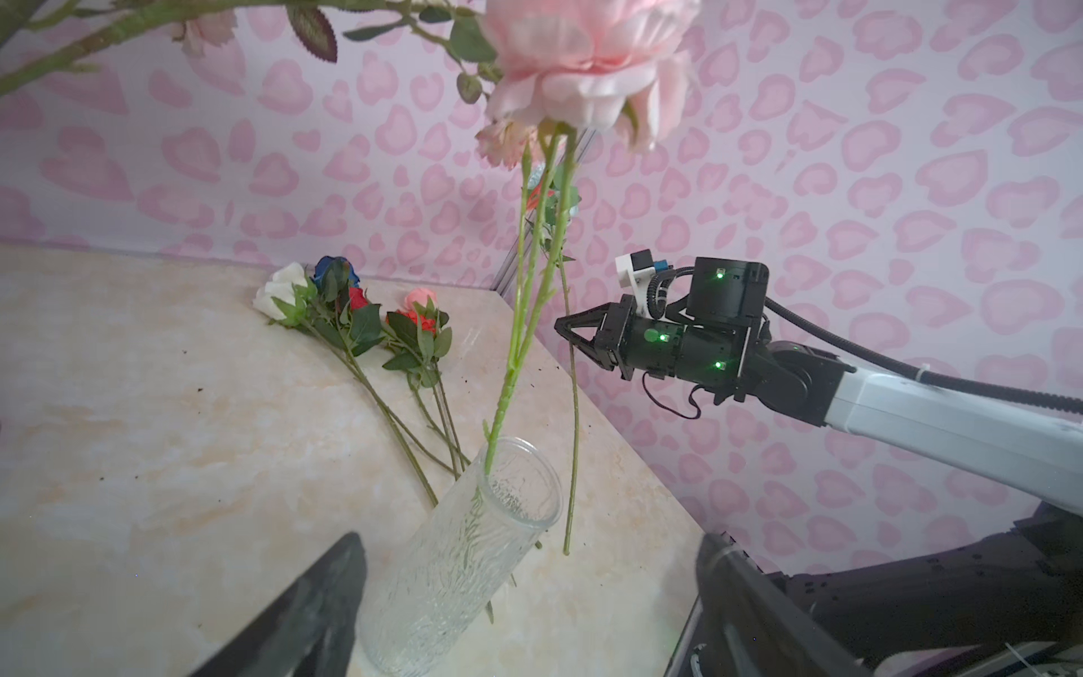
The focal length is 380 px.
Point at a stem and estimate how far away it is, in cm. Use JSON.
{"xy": [573, 509], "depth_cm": 51.6}
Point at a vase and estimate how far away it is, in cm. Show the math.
Position in the image: (449, 570)
Opposite edges: (420, 527), (495, 592)
Span in pixels = √((495 − 420)² + (592 − 527)²) = 99 px
Real span ≈ 6.7 cm
Depth = focal length × real span / span in pixels = 380 × 6.7 / 99 = 25.7 cm
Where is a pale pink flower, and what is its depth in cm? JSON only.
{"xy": [208, 29], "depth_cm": 21.9}
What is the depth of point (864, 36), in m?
0.598
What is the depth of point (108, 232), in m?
0.461
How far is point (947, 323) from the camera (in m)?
0.555
